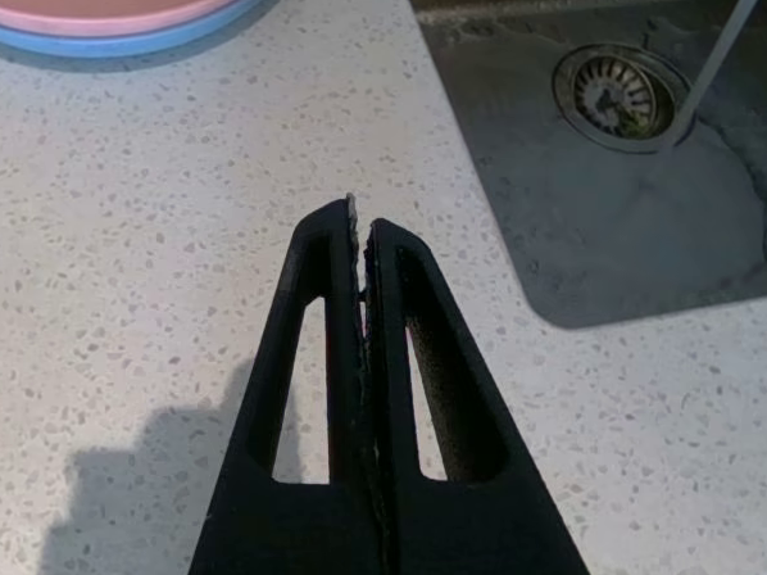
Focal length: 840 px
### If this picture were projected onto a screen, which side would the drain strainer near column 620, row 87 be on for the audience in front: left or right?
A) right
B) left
A

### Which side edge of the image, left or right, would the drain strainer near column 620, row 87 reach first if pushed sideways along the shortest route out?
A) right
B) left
A

